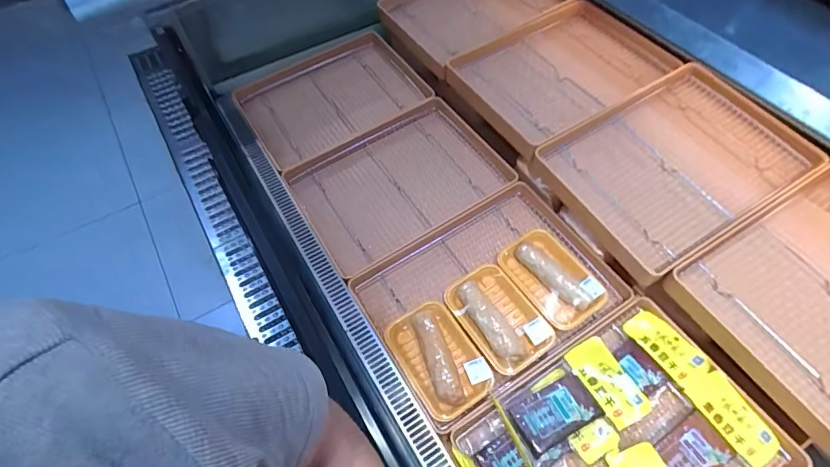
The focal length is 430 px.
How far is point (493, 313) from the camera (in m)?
0.696
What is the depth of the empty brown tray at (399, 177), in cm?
90.3
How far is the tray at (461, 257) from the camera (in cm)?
75.9
